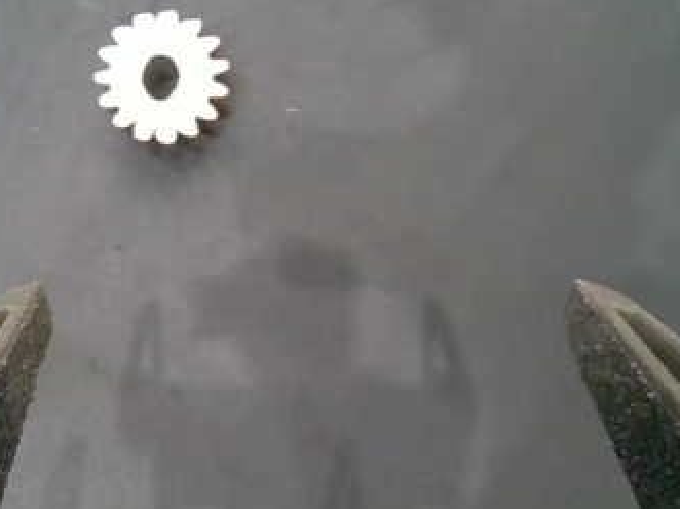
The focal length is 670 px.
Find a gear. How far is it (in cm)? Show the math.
Location: (161, 74)
Edges: (156, 140), (166, 11)
Size in the image = sqrt((166 - 156)^2 + (140 - 11)^2) = 129 px
Physical size: about 4.1 cm
Depth = focal length * physical size / size in the image = 670 * 4.1 / 129 = 21.3 cm
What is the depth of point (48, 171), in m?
0.249
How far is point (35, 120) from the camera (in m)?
0.247
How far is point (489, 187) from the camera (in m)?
0.239
